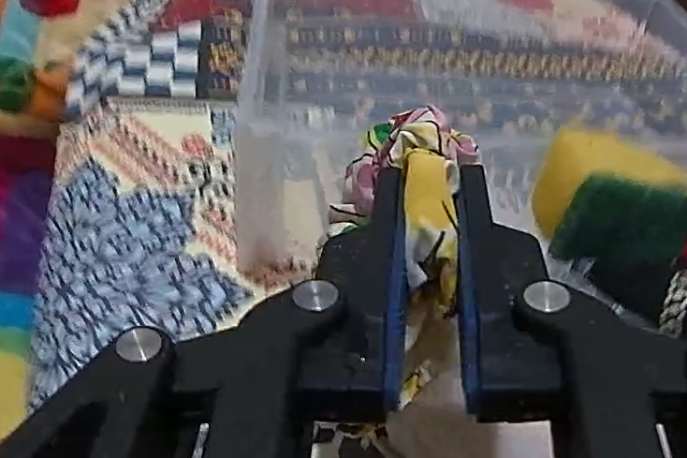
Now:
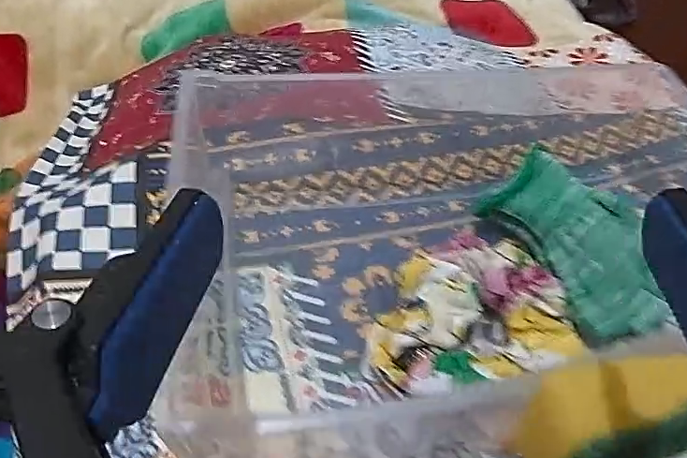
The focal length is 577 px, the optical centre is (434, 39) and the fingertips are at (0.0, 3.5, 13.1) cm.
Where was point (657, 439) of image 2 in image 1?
[648, 201]
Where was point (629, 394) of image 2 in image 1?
[629, 161]
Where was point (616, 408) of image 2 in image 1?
[620, 161]
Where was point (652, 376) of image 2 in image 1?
[646, 159]
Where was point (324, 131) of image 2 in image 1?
[369, 17]
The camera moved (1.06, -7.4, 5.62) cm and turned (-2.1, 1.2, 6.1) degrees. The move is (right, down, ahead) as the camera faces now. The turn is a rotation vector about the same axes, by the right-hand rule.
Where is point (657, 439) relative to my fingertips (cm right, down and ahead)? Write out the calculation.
Same point in image 1: (648, 201)
Lens distortion: too large to triangulate
Depth by eye ≈ 12.5 cm
Right of the camera ≈ 6.3 cm
Down from the camera ≈ 11.3 cm
Offset = (right, down, depth) - fingertips = (6.3, 11.3, 12.5) - (0.0, 3.5, 13.1) = (6.3, 7.8, -0.6) cm
Between the fingers? no
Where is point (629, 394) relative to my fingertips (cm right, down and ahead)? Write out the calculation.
Same point in image 1: (629, 161)
Lens distortion: too large to triangulate
Depth by eye ≈ 13.2 cm
Right of the camera ≈ 5.4 cm
Down from the camera ≈ 9.9 cm
Offset = (right, down, depth) - fingertips = (5.4, 9.9, 13.2) - (0.0, 3.5, 13.1) = (5.4, 6.4, 0.1) cm
Between the fingers? no
